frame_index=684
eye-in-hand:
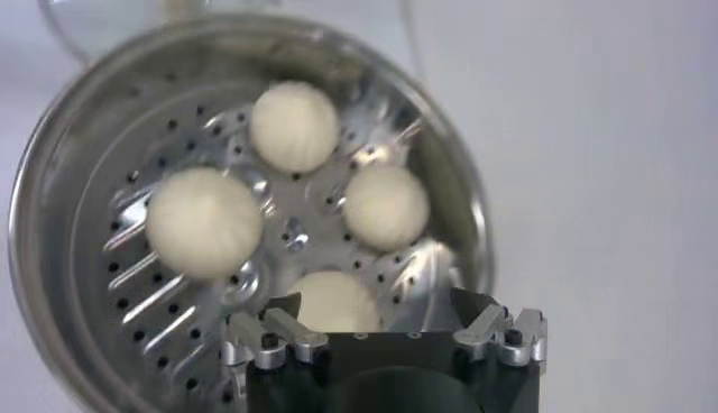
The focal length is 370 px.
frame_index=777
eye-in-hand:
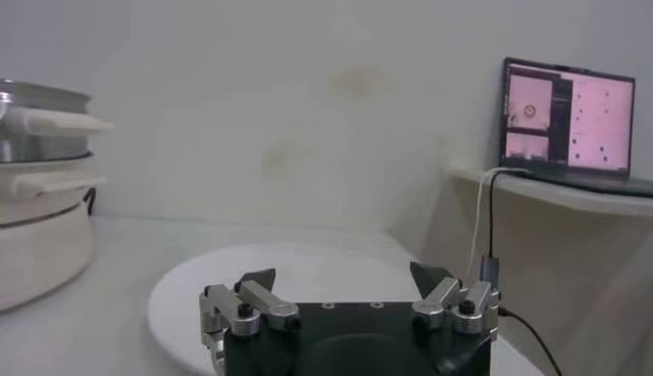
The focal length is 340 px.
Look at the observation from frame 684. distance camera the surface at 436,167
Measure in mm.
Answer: That's 325mm.
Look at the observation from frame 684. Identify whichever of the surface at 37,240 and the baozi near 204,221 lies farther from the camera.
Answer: The baozi near 204,221.
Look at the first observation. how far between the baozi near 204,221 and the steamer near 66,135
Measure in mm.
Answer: The distance is about 85mm.
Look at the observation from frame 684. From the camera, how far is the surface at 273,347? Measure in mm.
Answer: Depth: 123mm.
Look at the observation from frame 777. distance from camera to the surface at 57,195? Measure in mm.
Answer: Close to 360mm.
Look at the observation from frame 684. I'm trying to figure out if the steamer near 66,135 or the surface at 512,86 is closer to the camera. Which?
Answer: The steamer near 66,135, it seems.
